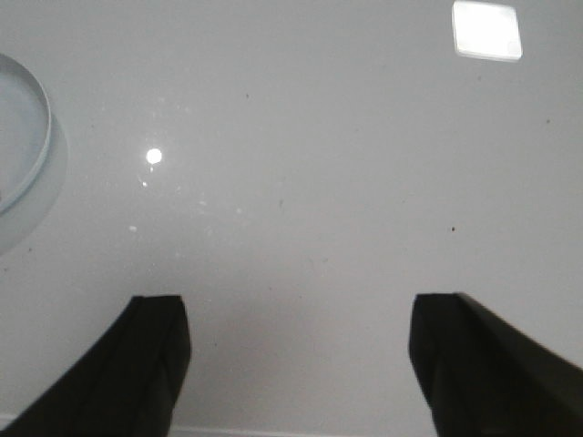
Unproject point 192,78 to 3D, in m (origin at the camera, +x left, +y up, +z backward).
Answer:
(0.092, 0.125, -0.434)

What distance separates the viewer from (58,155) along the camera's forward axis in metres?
0.387

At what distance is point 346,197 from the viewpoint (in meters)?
0.392

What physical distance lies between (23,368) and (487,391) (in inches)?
13.02

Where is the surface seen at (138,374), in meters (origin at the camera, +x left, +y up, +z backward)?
(0.027, -0.030, -0.081)

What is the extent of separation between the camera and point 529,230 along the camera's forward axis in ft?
1.289

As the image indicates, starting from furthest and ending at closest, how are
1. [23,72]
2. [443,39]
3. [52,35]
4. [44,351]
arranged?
[443,39]
[52,35]
[23,72]
[44,351]

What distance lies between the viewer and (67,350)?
32.2 centimetres

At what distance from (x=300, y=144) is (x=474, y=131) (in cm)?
17.0

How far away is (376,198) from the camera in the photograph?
0.394 meters

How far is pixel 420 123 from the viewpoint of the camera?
43.4 centimetres

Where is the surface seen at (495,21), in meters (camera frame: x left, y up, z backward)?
(-0.229, 0.207, -0.502)

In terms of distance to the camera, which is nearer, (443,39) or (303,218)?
(303,218)

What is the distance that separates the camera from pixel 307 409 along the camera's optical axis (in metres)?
0.318

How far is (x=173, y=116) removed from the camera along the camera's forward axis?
414mm

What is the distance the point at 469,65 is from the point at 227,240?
1.032 feet

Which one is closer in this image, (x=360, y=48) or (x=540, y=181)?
(x=540, y=181)

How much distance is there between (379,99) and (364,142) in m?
0.054

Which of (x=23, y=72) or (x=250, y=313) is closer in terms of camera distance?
(x=250, y=313)

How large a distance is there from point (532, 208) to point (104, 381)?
41.0 cm

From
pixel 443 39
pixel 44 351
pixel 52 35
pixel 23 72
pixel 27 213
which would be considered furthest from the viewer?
pixel 443 39

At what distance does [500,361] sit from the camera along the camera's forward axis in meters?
0.082

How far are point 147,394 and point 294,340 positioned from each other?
268mm
